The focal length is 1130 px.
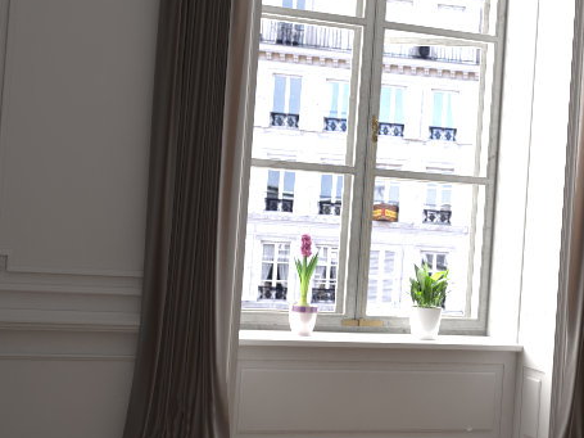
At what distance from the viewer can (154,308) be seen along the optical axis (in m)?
4.51

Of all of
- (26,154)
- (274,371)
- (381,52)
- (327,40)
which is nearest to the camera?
(26,154)

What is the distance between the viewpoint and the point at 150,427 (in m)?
4.52

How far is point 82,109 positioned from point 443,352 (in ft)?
6.72

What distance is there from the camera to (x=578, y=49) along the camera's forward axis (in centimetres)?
513

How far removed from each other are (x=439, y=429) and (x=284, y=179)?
135 inches

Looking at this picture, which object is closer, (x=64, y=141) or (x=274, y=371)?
(x=64, y=141)

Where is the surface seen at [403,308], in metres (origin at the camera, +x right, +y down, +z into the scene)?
(0.85, 0.68, 8.62)

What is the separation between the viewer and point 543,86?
5390mm

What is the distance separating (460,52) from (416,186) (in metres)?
1.10

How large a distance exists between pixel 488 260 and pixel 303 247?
41.5 inches

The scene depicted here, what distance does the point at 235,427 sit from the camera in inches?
201

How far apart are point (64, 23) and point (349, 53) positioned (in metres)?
4.26

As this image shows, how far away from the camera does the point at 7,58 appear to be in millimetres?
4450

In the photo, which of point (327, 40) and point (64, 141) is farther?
point (327, 40)

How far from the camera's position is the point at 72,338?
4554mm

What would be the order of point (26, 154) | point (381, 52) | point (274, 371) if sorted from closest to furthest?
point (26, 154) → point (274, 371) → point (381, 52)

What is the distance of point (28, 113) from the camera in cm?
449

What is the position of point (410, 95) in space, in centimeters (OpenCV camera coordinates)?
(90, -94, 860)

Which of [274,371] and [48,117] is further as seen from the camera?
[274,371]

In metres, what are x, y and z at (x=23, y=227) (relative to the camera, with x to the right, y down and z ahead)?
(-1.03, 0.03, 4.49)

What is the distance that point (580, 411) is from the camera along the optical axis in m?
5.06

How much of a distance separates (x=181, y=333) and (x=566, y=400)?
5.79ft
